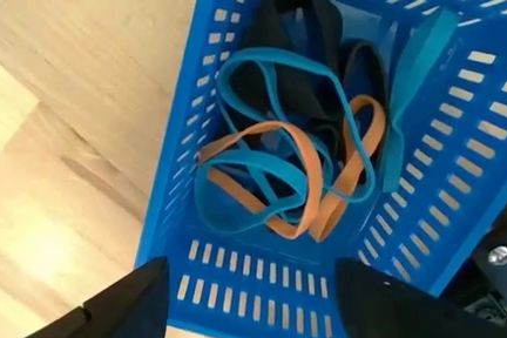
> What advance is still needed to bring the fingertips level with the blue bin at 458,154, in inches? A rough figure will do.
The blue bin at 458,154: 2 in.
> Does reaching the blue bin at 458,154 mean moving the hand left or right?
I'd say right.
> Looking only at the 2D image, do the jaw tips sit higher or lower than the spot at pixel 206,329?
The jaw tips are higher in the 2D image.
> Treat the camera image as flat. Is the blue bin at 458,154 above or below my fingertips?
The blue bin at 458,154 appears above the fingertips in the camera image.
